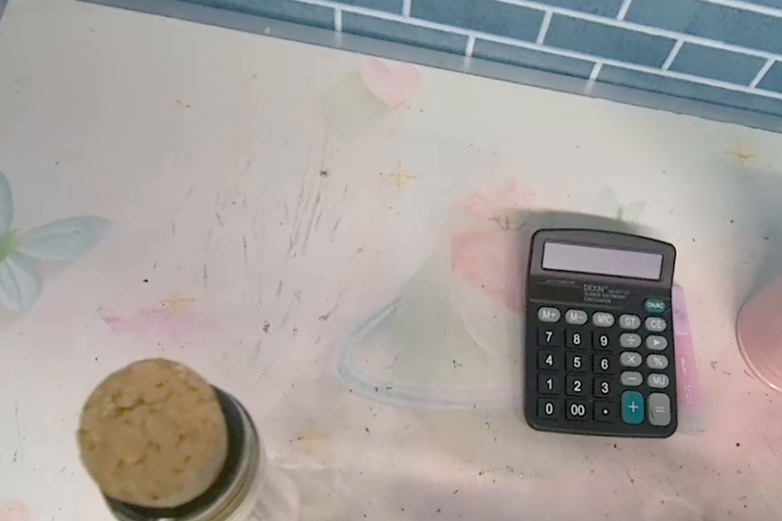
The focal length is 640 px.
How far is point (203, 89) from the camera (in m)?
0.531
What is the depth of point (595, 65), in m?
0.602
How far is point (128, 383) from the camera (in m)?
0.106
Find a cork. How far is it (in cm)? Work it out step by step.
Location: (154, 428)
Endpoints: (129, 364), (173, 505)
Size in the image = √((173 − 129)² + (505 − 364)²) = 148 px
Physical size ≈ 2.3 cm
Distance = focal length × physical size ÷ size in the image = 640 × 2.3 ÷ 148 = 9.9 cm
